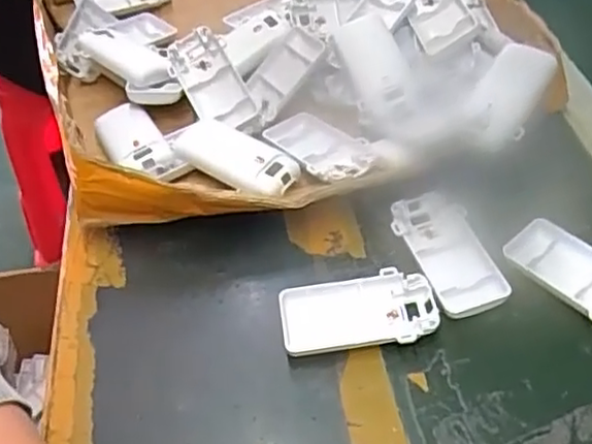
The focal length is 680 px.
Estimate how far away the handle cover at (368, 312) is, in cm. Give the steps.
Endpoints: (281, 320), (436, 302)
True span ≈ 9.7 cm
Span in the image = √((436 - 281)² + (320 - 302)²) = 156 px
Distance from the camera = focal length × true span / span in the image = 680 × 9.7 / 156 = 42.3 cm
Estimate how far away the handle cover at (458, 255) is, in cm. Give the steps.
Endpoints: (415, 197), (484, 311)
True span ≈ 8.8 cm
Span in the image = √((484 - 415)² + (311 - 197)²) = 133 px
Distance from the camera = focal length × true span / span in the image = 680 × 8.8 / 133 = 45.0 cm
